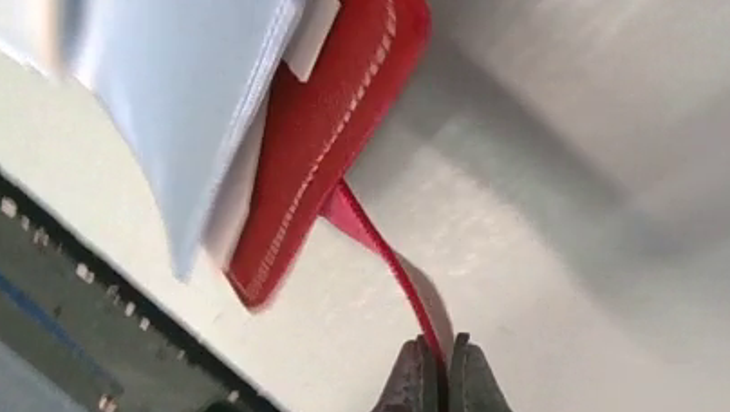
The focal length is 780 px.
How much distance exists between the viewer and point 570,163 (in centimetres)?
14.8

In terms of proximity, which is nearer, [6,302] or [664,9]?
[664,9]

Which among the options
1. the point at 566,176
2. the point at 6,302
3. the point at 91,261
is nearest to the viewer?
the point at 566,176

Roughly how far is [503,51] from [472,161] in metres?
0.03

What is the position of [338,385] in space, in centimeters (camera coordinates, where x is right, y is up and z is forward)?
(-0.8, -5.7, 24.7)

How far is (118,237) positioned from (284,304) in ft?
0.21

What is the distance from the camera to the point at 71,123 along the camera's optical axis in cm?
23.3

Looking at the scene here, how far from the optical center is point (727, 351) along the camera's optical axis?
0.505ft

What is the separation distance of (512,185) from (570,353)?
0.159ft

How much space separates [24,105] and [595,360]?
0.584 feet

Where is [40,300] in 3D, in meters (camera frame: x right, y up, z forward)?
(-0.127, -0.038, 0.322)

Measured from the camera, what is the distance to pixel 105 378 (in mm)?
334

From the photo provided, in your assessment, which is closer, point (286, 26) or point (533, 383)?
point (286, 26)

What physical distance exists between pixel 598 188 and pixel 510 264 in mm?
33

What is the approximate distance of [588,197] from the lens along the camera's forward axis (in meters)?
0.15

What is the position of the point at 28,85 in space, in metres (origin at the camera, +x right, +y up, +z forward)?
(-0.094, 0.033, 0.234)

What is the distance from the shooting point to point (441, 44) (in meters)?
0.15

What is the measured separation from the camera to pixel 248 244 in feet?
0.53

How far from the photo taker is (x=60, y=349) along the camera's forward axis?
13.39 inches

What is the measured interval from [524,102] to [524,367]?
77mm

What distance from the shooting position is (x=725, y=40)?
11.8 cm

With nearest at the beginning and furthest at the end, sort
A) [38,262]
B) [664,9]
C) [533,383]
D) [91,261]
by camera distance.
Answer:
[664,9]
[533,383]
[91,261]
[38,262]
